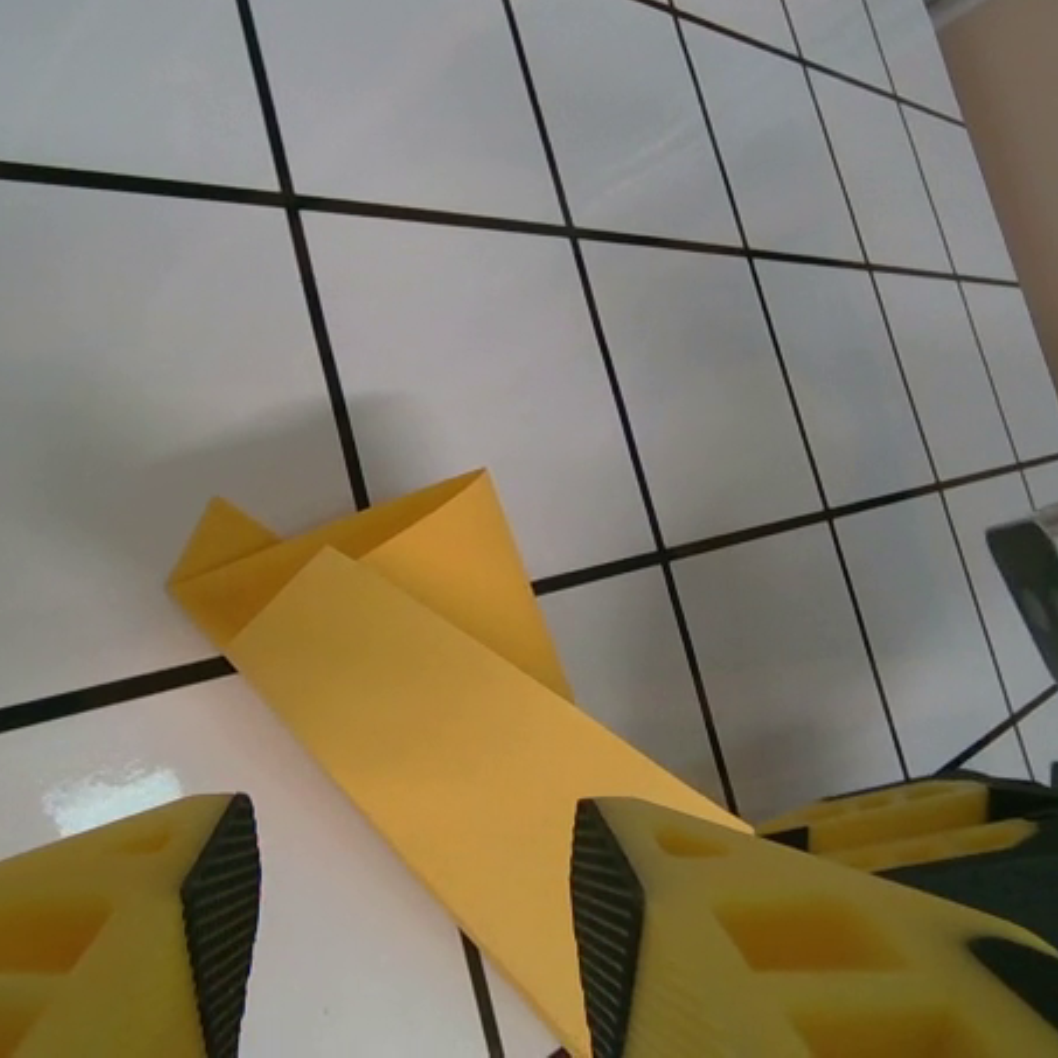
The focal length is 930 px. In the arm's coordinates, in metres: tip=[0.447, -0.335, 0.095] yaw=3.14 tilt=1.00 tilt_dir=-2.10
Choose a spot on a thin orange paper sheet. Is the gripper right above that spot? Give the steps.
Thin orange paper sheet: pixel (388, 631)
Where the gripper would land: (111, 839)
Offset right in the picture ≈ 0.033 m
Offset up in the picture ≈ 0.034 m
Picture right, in the arm's axes = (cos(yaw), sin(yaw)) = (cos(3.14), sin(3.14)) = (-1.000, 0.002)
Picture up, in the arm's axes = (-sin(yaw), cos(yaw)) = (-0.002, -1.000)
Move = offset right × picture right + offset up × picture up = 0.033 × (-1.000, 0.002) + 0.034 × (-0.002, -1.000) = (-0.033, -0.034) m
Target = tip + move = (0.447, -0.335) + (-0.033, -0.034) = (0.414, -0.369) m
Length of the move = √((-0.033)² + (-0.034)²) = 0.047 m
Lined up (within 0.02 m)? 0.047 ≥ 0.02, so no
